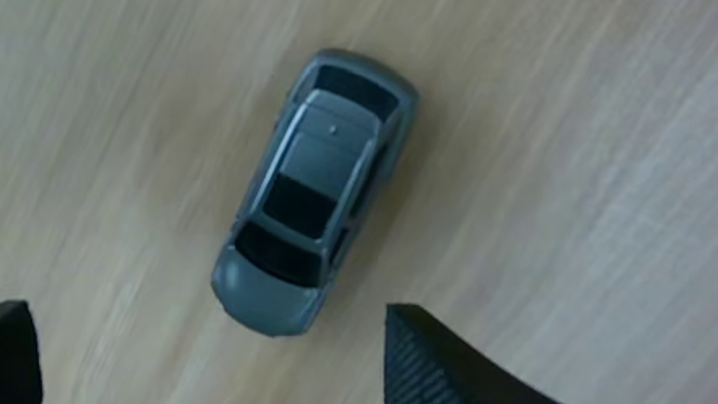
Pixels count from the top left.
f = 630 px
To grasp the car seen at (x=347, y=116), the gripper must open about 2.6 centimeters.
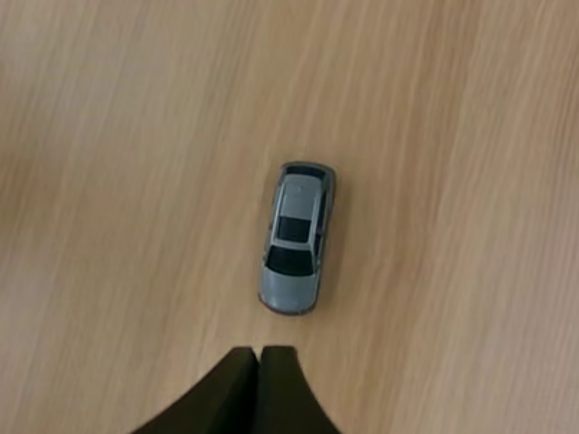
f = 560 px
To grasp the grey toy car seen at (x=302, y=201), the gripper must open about 2.4 centimeters.
